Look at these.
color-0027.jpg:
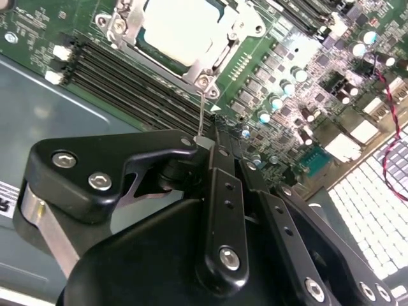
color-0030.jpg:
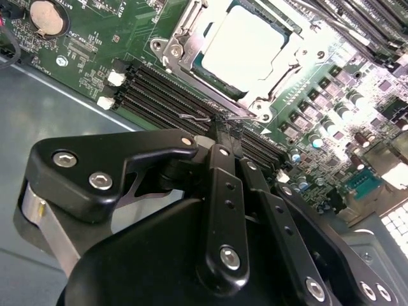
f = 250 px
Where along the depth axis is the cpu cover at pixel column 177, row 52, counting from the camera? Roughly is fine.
In camera coordinates, the cpu cover at pixel column 177, row 52 has a depth of 0.17 metres.
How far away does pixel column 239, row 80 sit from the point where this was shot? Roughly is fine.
The range from the camera to pixel column 239, row 80 is 0.17 metres.
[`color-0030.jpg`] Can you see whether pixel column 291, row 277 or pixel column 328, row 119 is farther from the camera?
Given pixel column 291, row 277 and pixel column 328, row 119, the farther one from the lens is pixel column 328, row 119.
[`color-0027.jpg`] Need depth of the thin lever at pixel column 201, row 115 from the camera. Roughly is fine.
Along the camera's viewing axis, the thin lever at pixel column 201, row 115 is 0.21 metres out.
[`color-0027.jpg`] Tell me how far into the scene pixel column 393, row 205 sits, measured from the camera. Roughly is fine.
By my estimate, pixel column 393, row 205 is 0.15 metres from the camera.
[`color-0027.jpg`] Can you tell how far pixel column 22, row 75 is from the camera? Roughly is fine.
The photo places pixel column 22, row 75 at a depth of 0.19 metres.
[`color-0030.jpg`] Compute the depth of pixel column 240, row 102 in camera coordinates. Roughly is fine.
The depth of pixel column 240, row 102 is 0.18 metres.
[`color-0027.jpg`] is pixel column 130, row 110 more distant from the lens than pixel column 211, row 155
yes
